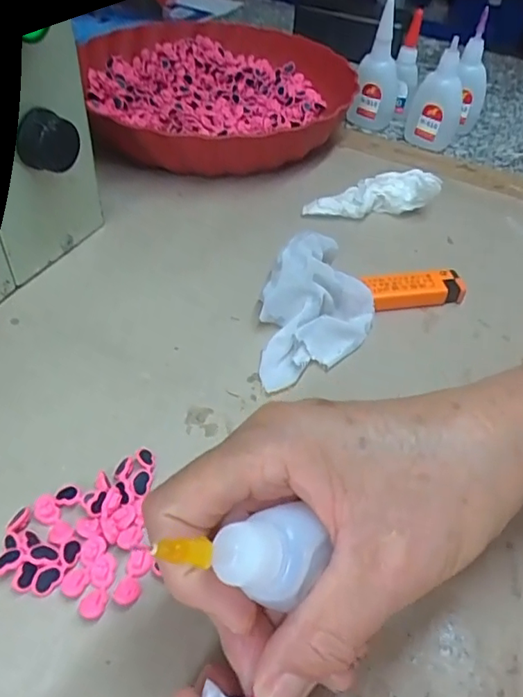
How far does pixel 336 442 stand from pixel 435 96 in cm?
44.6

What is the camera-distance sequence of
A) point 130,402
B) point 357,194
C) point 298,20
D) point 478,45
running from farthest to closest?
point 298,20 > point 478,45 > point 357,194 > point 130,402

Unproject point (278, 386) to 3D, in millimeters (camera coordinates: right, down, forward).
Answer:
(9, 20, 294)

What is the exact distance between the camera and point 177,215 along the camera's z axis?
0.402 metres

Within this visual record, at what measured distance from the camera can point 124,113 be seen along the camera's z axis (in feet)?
1.563

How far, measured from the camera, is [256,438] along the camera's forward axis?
16.3 centimetres

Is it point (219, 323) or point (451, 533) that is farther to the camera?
point (219, 323)

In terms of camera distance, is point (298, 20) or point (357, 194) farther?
point (298, 20)

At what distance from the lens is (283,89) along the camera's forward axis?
0.529m

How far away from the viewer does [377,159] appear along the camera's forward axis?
0.482 metres

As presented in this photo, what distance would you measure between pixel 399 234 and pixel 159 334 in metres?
0.192

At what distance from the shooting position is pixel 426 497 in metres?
0.157

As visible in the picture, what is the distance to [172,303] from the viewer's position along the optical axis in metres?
0.342

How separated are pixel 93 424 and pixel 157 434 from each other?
32mm

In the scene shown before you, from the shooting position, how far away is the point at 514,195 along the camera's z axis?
0.454 m

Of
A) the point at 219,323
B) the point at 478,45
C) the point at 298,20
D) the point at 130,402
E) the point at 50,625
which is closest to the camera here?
the point at 50,625

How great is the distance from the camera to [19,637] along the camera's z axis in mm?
202

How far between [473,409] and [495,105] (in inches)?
21.46

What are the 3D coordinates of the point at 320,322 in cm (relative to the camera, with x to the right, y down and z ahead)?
(3.3, -1.5, 31.0)

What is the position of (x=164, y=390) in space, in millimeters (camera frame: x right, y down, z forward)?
(-51, 22, 290)

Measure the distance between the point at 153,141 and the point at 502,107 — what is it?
406 mm

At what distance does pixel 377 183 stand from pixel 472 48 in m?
0.199
